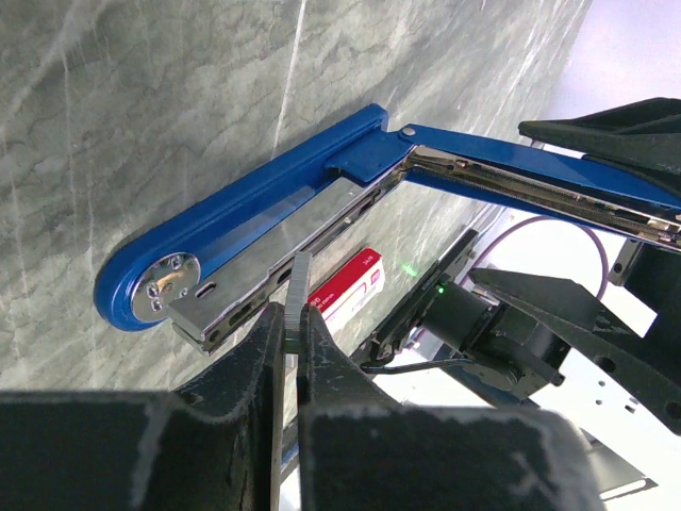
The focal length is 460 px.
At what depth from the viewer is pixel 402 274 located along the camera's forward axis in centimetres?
42.4

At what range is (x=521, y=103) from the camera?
1.464ft

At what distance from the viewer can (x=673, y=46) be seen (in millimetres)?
479

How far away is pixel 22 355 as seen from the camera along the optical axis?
13.3cm

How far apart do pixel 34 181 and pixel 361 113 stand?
0.14 meters

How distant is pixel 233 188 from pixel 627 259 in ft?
0.76

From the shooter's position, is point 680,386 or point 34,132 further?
point 680,386

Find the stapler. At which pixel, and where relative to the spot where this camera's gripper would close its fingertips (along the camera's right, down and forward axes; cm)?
(237,213), offset (-2.4, -3.4, 2.0)

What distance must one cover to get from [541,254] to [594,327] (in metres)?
0.55

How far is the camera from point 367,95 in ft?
0.70

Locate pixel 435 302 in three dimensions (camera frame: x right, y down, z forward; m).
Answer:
(0.102, 0.051, 0.502)

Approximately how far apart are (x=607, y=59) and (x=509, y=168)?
40.9cm

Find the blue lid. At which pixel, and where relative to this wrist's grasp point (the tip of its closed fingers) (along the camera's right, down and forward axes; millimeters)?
(524, 168), offset (95, -57, 58)

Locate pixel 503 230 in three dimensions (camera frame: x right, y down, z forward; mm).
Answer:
(230, -35, 664)

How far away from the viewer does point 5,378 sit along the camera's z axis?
0.13 metres

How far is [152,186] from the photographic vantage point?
5.52 inches

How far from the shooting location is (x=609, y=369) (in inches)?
9.54

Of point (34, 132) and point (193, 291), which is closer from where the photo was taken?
point (34, 132)

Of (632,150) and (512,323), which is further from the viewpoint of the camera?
(512,323)
